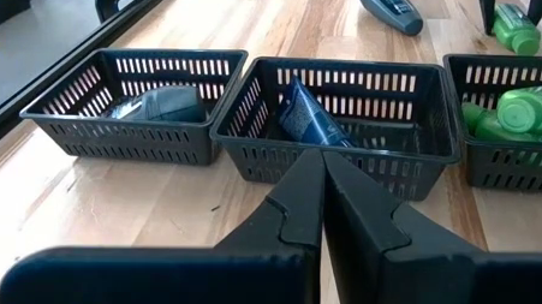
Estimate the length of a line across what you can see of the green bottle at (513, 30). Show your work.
True size ≈ 4.0 cm
Edges: (501, 43), (527, 18)
Apparent size = √((527 − 501)² + (43 − 18)²) = 36 px
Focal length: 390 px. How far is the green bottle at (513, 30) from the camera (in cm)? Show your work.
Depth = focal length × true size ÷ apparent size = 390 × 4.0 ÷ 36 = 43.3 cm
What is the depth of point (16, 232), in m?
0.274
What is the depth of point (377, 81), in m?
0.327
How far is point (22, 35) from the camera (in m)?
3.109
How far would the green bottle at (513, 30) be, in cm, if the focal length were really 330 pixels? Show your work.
Depth = focal length × true size ÷ apparent size = 330 × 4.0 ÷ 36 = 36.7 cm
